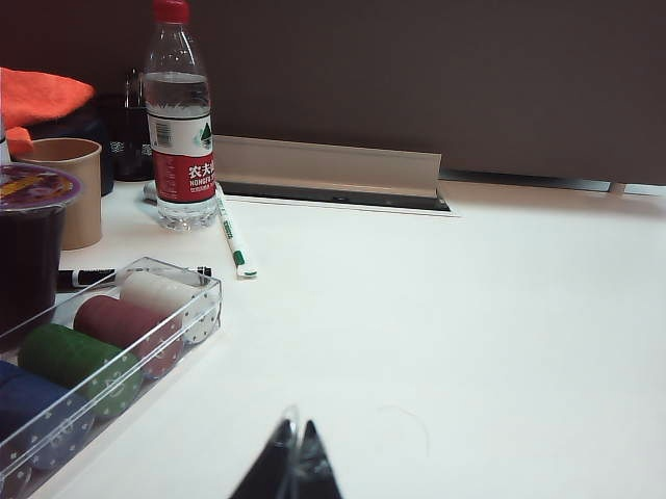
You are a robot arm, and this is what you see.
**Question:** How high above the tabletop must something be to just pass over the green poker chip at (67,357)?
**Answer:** 43 millimetres

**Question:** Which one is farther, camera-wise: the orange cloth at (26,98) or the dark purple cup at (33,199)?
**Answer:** the orange cloth

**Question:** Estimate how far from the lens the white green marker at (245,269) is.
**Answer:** 452 millimetres

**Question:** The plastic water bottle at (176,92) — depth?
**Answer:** 456 millimetres

